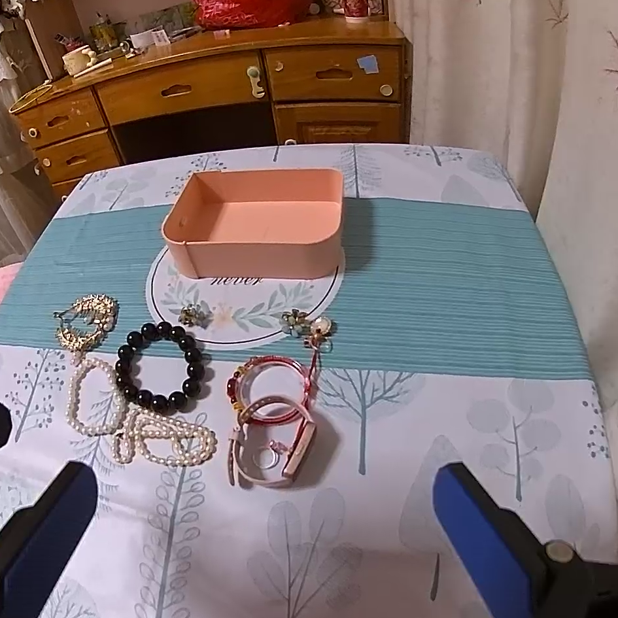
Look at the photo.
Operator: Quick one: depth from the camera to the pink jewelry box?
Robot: 0.429 m from the camera.
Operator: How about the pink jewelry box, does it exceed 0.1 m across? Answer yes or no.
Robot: yes
